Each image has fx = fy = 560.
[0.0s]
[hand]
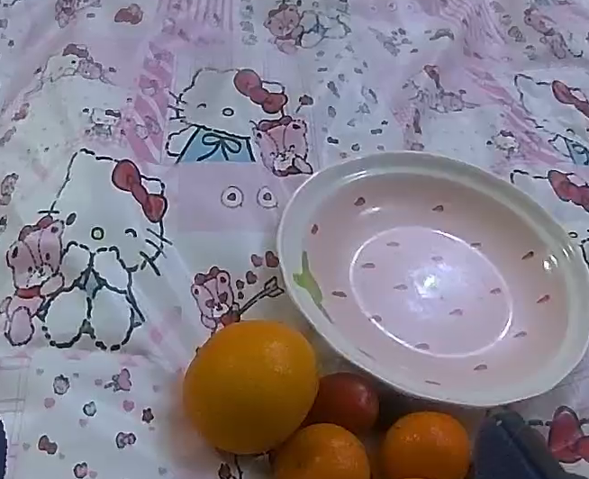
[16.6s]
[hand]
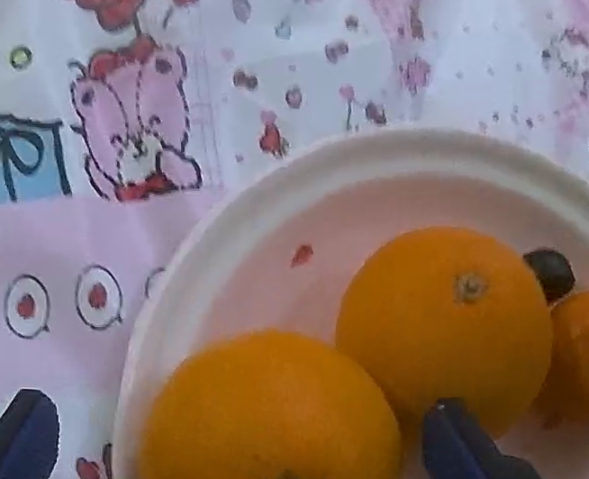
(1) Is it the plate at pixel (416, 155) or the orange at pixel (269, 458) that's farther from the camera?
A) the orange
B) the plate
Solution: B)
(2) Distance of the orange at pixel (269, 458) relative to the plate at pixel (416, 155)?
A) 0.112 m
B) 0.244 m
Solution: A)
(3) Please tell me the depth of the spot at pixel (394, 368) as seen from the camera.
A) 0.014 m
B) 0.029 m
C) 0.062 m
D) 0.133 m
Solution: D)
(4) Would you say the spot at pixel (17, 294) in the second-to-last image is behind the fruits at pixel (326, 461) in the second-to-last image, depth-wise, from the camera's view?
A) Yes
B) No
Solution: A)
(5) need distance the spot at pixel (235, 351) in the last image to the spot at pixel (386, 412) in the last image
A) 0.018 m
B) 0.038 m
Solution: B)
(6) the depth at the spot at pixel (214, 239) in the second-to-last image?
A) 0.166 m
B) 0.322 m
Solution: B)
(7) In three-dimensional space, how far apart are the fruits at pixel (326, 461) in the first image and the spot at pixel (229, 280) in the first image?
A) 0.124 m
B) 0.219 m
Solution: A)
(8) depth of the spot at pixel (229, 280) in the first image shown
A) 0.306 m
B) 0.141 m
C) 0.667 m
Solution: A)
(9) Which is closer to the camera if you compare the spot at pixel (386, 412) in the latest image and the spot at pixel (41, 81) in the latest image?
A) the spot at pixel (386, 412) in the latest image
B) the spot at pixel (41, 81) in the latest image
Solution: A)
